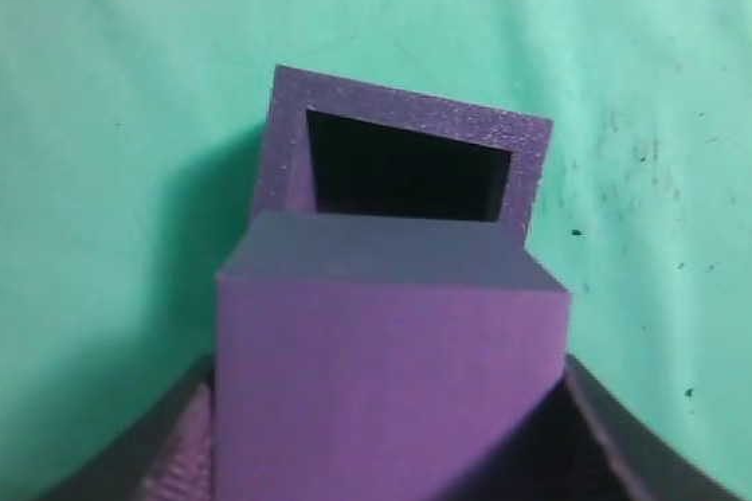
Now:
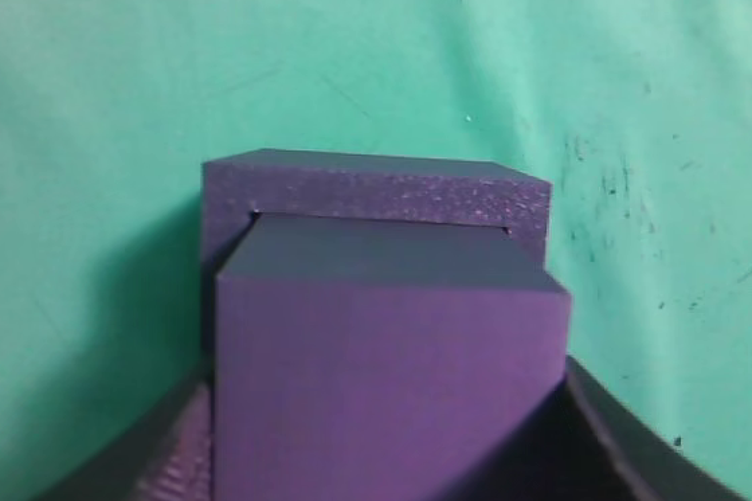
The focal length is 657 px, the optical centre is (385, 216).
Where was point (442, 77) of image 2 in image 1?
[497, 50]
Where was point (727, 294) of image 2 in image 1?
[742, 260]
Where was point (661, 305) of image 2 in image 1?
[681, 265]
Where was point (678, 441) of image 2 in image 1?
[689, 392]
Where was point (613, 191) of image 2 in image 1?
[643, 159]
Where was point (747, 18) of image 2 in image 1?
out of view
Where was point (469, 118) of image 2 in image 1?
[518, 87]
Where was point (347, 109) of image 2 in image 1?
[413, 73]
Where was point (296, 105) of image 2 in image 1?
[370, 67]
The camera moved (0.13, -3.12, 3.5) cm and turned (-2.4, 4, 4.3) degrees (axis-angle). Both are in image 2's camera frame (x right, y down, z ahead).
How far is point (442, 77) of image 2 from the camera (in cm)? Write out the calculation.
In image 1: (497, 50)
Lens distortion: small
Without the rotation = (497, 50) rotated by (2.4, -4, -4.3) degrees = (438, 16)
Disparity in y = 16 - 77 = -61 px
Pixels from centre = 16 - 216 = -200 px
Depth = (focal length · move down - pixels from centre · move ahead) / disparity = (657 · (-3.12) - (-200) · 3.5) / (-61) = (-2049.84 - (-700)) / (-61) = -1349.84 / (-61) = 22.1 cm
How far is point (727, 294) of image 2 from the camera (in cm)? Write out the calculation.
In image 1: (742, 260)
Lens distortion: small
Without the rotation = (742, 260) rotated by (2.4, -4, -4.3) degrees = (686, 207)
Disparity in y = 207 - 294 = -87 px
Pixels from centre = 207 - 216 = -9 px
Depth = (focal length · move down - pixels from centre · move ahead) / disparity = (657 · (-3.12) - (-9) · 3.5) / (-87) = (-2049.84 - (-31.5)) / (-87) = -2018.34 / (-87) = 23.2 cm
